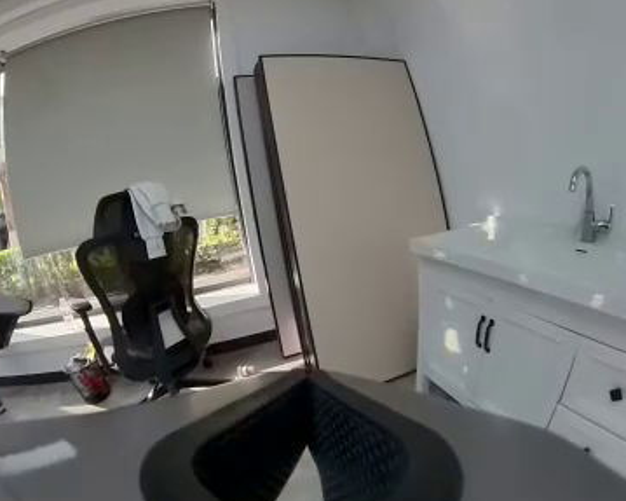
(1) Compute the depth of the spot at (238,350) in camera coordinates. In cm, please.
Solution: 184.5 cm.
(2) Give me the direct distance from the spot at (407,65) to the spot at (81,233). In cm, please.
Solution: 249.6 cm.
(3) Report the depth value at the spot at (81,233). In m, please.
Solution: 1.532 m.
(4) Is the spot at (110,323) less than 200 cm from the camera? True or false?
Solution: True.
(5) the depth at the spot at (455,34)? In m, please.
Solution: 1.012 m.
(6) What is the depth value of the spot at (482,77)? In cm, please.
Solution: 98.4 cm.
